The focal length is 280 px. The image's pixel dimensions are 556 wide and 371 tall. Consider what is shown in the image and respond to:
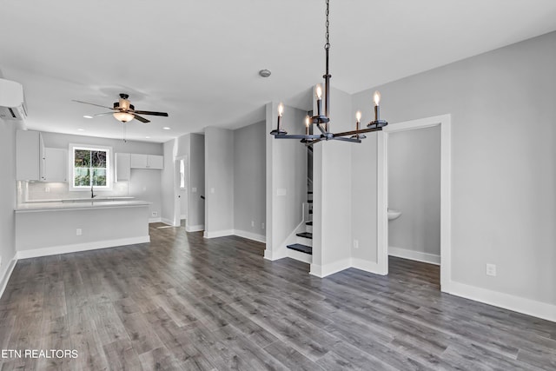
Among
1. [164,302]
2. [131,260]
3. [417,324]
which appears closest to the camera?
[417,324]

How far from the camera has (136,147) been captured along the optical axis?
29.2ft

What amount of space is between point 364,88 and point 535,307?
3217mm

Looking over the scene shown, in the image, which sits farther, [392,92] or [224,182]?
[224,182]

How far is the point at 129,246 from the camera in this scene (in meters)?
5.83

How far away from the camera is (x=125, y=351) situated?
7.00 feet

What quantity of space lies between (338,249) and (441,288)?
1382 mm

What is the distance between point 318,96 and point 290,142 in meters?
3.47

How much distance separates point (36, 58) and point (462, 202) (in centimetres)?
509

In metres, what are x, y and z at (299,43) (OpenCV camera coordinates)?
(0.22, -1.45, 2.83)

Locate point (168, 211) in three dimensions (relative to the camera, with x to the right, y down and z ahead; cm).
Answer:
(-353, 84, 891)

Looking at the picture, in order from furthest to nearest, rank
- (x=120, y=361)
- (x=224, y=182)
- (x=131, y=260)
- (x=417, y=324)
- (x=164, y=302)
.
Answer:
1. (x=224, y=182)
2. (x=131, y=260)
3. (x=164, y=302)
4. (x=417, y=324)
5. (x=120, y=361)

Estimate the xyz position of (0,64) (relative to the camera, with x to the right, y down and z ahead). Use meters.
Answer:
(-3.19, -1.39, 3.19)

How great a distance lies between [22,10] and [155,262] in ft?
11.8

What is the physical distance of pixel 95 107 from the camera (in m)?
5.00

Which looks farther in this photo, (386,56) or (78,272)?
(78,272)

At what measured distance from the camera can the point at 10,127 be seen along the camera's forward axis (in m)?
4.16

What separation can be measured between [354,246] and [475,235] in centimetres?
162

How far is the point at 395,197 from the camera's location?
16.7 ft

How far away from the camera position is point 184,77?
3703 mm

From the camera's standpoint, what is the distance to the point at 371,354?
83.2 inches

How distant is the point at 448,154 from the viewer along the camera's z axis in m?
3.30

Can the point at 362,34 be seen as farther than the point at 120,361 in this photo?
Yes
